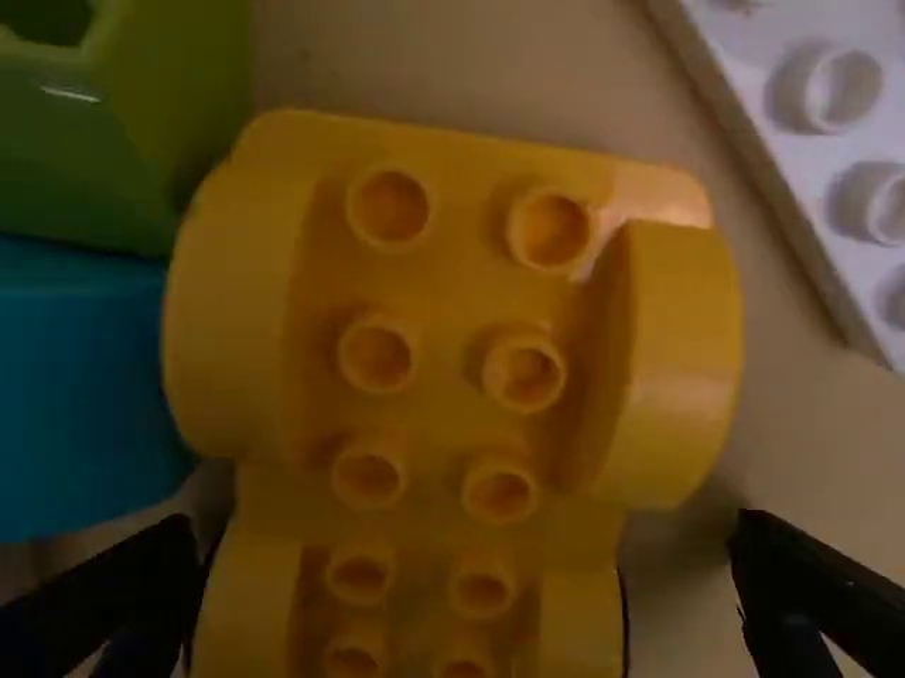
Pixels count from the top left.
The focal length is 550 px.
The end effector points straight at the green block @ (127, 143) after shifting 3cm to the left and 7cm up.
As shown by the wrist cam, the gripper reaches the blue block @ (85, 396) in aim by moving up.
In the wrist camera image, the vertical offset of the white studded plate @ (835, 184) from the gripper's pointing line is 6cm up.
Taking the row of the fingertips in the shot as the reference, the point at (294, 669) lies below it.
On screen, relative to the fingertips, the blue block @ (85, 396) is higher.
